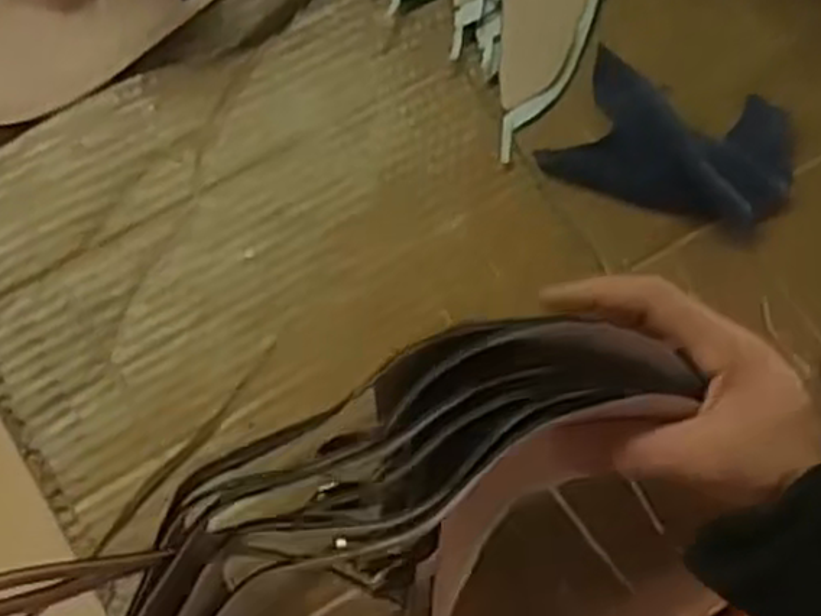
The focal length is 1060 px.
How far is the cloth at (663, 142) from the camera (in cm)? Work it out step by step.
Opposite edges: (535, 151), (760, 223)
Real size ~ 12.5 cm
Apparent size = sqrt((760 - 535)**2 + (223 - 151)**2) = 236 px
Depth = focal length * real size / apparent size = 1060 * 12.5 / 236 = 56.1 cm
